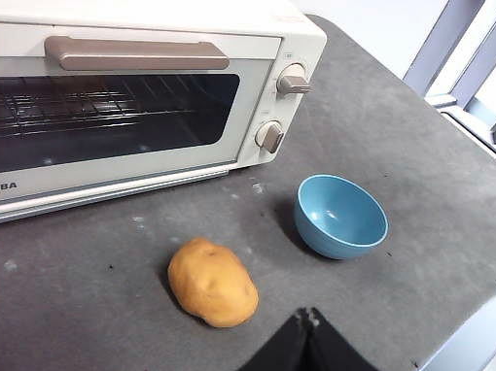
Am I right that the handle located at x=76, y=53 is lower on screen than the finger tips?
no
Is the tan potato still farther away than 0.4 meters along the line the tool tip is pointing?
no
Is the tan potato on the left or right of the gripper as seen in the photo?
left
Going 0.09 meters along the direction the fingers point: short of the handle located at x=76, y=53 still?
yes
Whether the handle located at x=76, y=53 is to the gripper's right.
no
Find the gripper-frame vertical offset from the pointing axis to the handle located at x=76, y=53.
up by 0.080 meters
